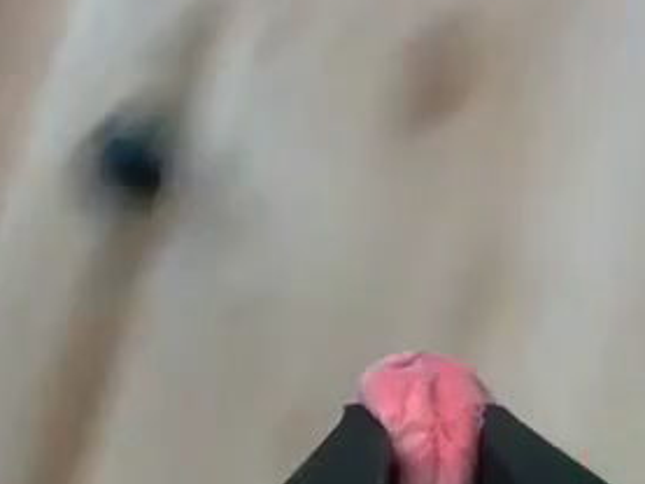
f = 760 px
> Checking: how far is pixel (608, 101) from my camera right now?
24.6 centimetres
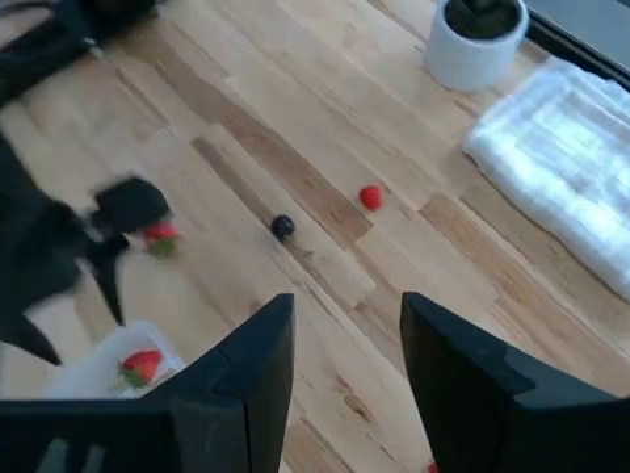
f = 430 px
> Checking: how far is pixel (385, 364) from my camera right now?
41.1 centimetres
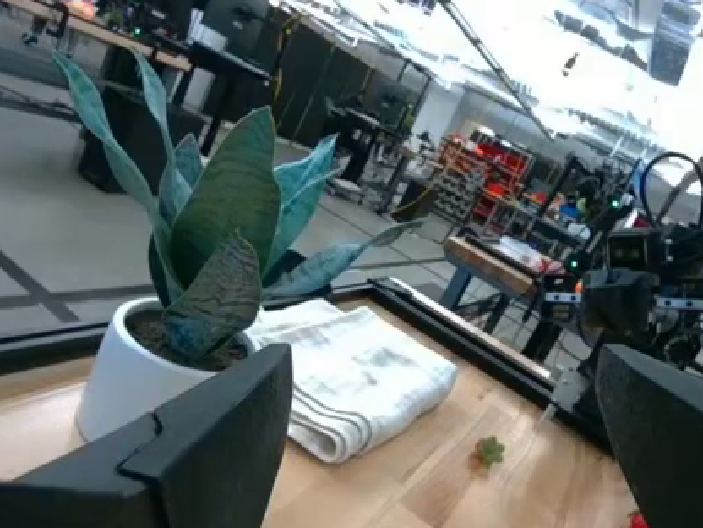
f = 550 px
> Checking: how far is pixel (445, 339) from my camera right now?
79.6 centimetres
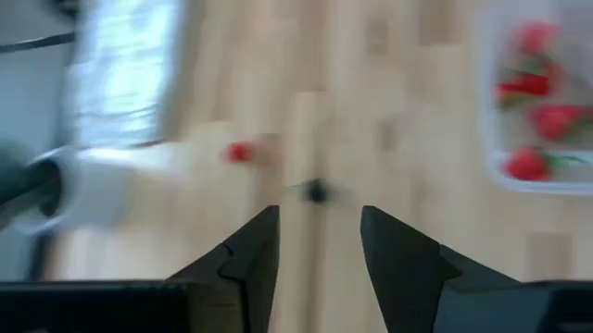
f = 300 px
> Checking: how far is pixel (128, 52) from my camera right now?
43.0 centimetres
